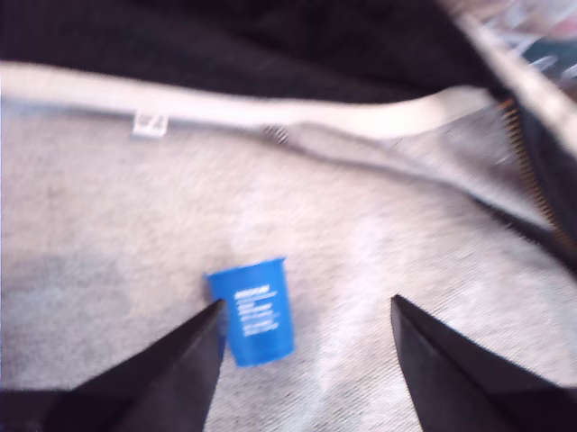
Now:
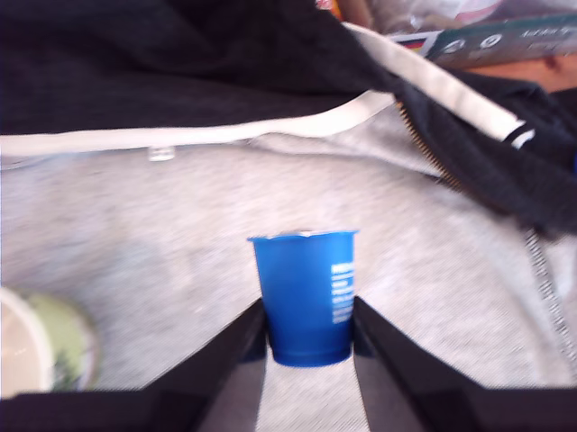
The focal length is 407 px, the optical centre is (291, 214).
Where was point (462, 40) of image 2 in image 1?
[553, 58]
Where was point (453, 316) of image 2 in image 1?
hidden
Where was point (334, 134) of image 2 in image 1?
[396, 138]
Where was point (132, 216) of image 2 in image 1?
[90, 208]
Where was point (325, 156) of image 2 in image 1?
[367, 171]
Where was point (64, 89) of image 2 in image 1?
out of view
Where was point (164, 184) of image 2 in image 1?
[146, 170]
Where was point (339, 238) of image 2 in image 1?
moved
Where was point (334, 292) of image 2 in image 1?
moved
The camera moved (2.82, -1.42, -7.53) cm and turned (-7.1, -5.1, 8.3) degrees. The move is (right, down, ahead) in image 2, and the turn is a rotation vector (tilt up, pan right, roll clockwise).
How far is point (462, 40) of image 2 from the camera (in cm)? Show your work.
Same point in image 1: (553, 58)
Lens distortion: small
With the camera's turn undone = (553, 58) rotated by (7.1, 5.1, -8.3) degrees = (594, -61)
Parallax in x = 594 - 462 = 132 px
Pixels from centre = 594 - 291 = 303 px
Depth = (focal length * move right - pixels from centre * move ahead) / parallax = (407 * 2.82 - 303 * (-7.53)) / 132 = (1147.74 - (-2281.59)) / 132 = 3429.33 / 132 = 26.0 cm
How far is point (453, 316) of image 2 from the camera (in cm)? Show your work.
Same point in image 1: hidden, so can't triangulate
Estimated depth ~ 25.9 cm
